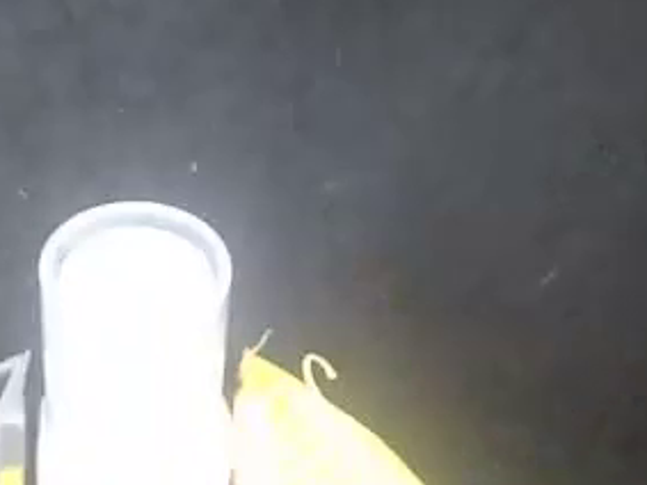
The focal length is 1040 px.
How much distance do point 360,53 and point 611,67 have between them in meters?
0.048

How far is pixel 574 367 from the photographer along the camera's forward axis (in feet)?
0.765

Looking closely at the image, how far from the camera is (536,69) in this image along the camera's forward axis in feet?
0.669

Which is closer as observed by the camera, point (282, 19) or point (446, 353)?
point (282, 19)

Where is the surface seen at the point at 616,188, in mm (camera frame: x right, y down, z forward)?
(57, -11, 217)

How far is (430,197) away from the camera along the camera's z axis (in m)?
0.212

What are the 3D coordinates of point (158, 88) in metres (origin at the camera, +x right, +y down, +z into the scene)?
(-0.031, -0.029, 0.195)

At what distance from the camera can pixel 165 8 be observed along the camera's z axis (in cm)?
18.9

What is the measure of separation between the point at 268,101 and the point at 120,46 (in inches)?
1.19

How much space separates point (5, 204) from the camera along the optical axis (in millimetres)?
200

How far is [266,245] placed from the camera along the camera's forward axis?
0.694 feet

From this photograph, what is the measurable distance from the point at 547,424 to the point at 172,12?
123 millimetres

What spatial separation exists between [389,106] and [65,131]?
0.206 feet

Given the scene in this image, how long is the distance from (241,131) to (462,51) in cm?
4.4

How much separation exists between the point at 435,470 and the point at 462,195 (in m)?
0.066

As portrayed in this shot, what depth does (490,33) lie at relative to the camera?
200mm

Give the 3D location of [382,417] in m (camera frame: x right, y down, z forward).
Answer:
(0.013, 0.038, 0.232)

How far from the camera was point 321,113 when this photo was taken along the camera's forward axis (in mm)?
202

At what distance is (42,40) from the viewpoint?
188 mm
